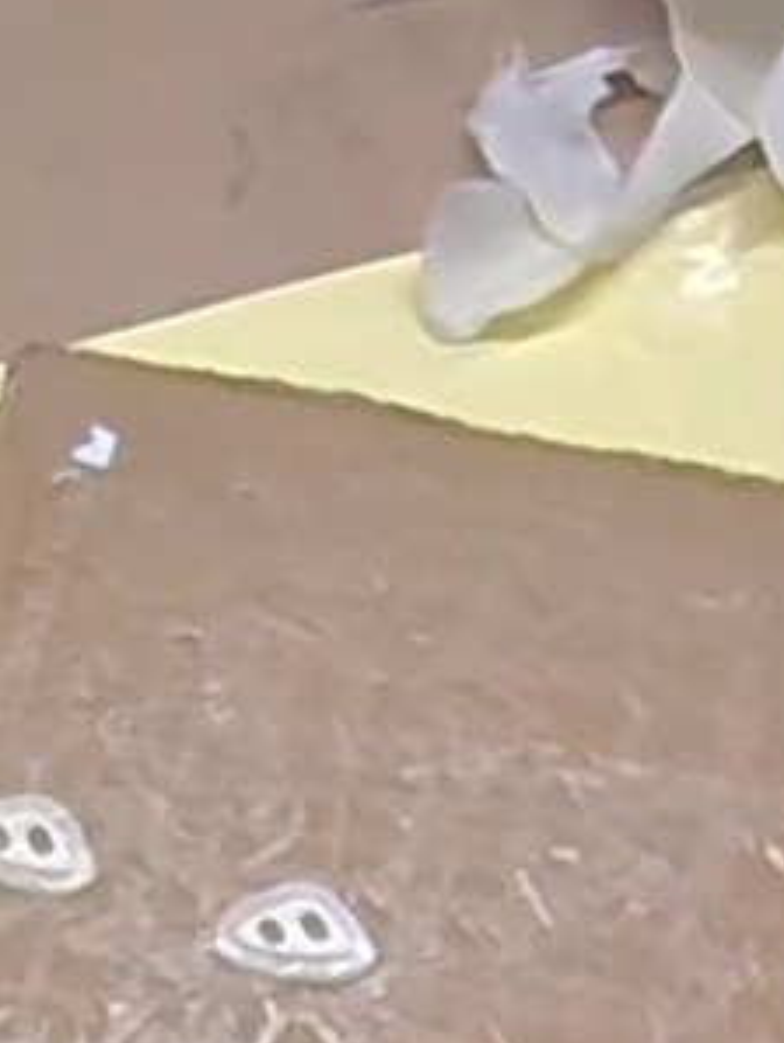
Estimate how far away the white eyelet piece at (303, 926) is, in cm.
34.6
